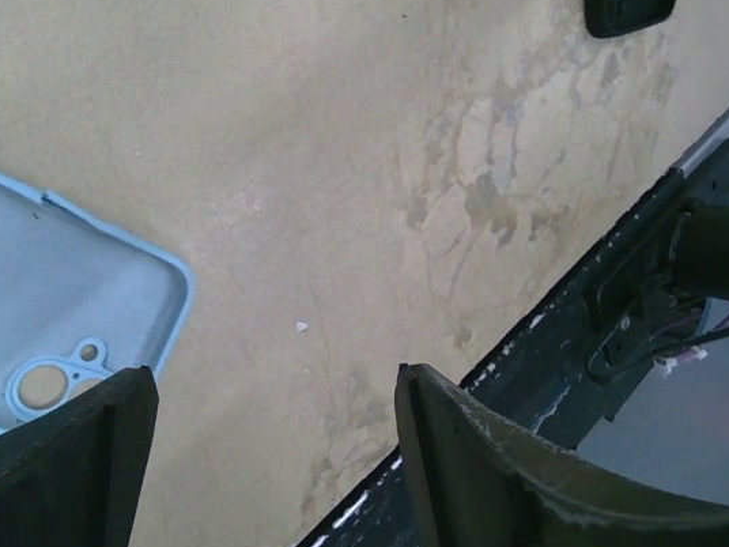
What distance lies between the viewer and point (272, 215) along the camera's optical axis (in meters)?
0.235

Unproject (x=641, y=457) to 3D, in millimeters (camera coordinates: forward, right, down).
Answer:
(476, 215, 144)

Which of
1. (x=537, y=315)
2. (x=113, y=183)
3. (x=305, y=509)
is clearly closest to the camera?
(x=113, y=183)

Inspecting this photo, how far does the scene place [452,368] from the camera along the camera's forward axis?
12.82 inches

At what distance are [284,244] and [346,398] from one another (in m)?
0.085

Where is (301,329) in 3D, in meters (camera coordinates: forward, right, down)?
(0.255, -0.028, 0.025)

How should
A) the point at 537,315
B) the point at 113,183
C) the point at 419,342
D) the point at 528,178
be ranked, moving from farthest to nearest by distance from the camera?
1. the point at 537,315
2. the point at 528,178
3. the point at 419,342
4. the point at 113,183

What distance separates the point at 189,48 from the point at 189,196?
0.052 meters

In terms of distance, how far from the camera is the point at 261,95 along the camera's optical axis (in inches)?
8.73

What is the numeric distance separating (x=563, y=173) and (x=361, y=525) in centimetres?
22.8

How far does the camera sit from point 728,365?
549mm

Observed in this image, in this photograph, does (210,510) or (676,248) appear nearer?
(210,510)

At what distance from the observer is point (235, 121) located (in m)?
0.217

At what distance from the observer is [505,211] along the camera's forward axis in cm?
32.6

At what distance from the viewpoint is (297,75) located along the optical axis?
0.752 ft

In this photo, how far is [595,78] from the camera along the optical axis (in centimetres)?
35.5

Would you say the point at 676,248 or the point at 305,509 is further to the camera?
the point at 676,248

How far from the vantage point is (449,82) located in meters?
0.282

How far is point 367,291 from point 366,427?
71 millimetres

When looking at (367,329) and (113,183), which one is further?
(367,329)

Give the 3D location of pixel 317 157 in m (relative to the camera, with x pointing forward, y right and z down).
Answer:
(0.243, -0.020, -0.048)

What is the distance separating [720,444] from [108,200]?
599 millimetres

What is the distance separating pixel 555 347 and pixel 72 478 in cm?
32.9
